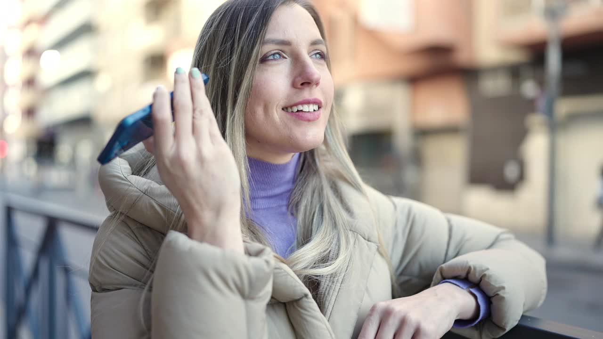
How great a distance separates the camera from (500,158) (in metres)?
13.9

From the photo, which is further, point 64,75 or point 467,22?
point 64,75

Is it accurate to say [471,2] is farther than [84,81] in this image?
No

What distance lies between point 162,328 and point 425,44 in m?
14.1

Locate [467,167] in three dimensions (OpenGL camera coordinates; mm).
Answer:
(4428, 57, -14750)

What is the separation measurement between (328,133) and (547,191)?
12.4m

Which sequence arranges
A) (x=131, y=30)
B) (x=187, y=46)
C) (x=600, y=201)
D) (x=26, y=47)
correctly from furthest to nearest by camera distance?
1. (x=26, y=47)
2. (x=131, y=30)
3. (x=187, y=46)
4. (x=600, y=201)

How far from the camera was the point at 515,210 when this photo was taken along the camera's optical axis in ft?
44.2

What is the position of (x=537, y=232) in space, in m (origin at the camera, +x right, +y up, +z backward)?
(5.38, -1.45, -12.62)

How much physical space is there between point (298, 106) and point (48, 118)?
156 ft

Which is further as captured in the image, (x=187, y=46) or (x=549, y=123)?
(x=187, y=46)

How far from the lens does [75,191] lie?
96.2 feet

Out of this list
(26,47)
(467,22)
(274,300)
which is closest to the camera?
(274,300)

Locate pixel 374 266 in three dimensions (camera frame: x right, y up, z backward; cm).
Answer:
(21, -28, -158)

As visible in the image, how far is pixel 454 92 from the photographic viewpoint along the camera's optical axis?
1491 cm

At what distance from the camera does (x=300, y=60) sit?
157 cm

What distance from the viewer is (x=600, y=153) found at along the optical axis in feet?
39.7

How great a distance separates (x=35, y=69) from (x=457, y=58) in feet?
177

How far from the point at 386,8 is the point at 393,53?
2244 mm

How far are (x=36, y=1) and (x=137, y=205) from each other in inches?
1875

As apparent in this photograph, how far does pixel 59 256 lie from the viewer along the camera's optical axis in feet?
9.94

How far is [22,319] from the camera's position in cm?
368

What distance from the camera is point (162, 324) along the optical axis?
1132 mm
